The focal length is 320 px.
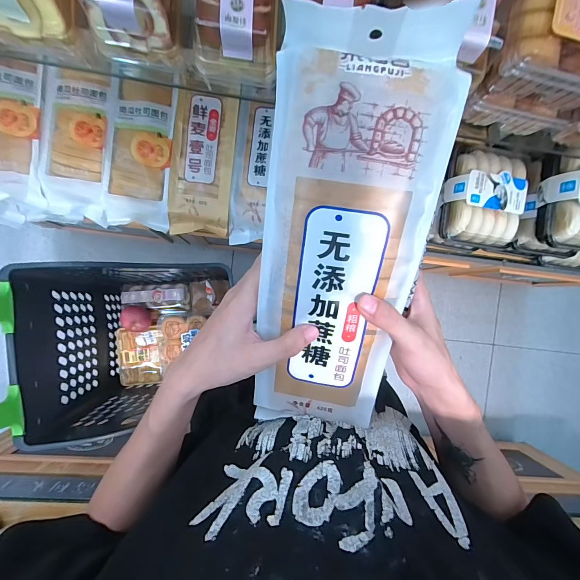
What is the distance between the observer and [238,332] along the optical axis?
25.3cm

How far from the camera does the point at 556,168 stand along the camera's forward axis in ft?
2.033

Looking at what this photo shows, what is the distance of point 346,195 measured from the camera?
0.220 meters

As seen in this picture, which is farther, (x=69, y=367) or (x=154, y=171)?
(x=69, y=367)

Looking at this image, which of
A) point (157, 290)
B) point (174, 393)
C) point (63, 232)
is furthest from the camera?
point (63, 232)

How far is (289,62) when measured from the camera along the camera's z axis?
0.199 meters

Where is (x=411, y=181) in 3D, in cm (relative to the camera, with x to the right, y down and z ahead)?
(7.9, -6.9, 20.9)

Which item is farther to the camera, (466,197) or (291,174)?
(466,197)

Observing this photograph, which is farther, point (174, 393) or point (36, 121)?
point (36, 121)

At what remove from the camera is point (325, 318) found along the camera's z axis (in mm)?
248

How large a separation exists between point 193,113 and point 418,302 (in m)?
0.583

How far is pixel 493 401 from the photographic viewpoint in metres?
1.360

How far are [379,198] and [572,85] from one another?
1.097 feet

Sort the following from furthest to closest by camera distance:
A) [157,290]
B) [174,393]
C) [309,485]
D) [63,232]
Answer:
[63,232], [157,290], [174,393], [309,485]

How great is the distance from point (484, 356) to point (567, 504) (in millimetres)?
559

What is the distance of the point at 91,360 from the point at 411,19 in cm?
100.5

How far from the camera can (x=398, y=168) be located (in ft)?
0.677

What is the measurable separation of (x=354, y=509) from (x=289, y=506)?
43mm

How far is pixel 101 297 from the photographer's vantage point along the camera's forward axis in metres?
0.980

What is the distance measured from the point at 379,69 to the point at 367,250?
107mm

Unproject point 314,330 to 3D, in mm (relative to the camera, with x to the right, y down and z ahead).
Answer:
(20, 32, 251)

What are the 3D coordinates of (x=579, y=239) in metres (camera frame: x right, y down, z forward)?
(0.535, -0.092, 0.590)

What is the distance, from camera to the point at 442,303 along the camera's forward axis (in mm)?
1350
